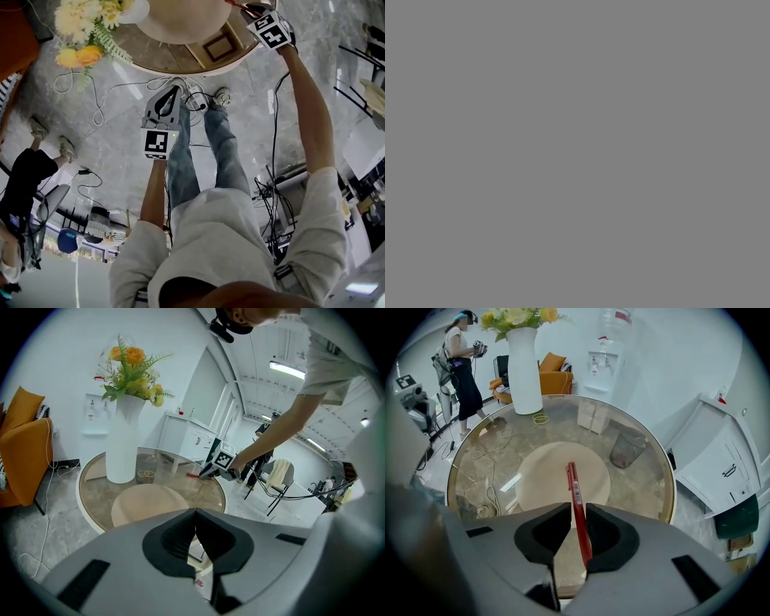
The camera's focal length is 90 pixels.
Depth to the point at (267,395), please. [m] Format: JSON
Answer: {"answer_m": 2.2}
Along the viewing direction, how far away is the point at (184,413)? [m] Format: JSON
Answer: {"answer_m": 1.6}
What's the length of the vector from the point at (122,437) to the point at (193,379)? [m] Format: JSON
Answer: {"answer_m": 1.9}
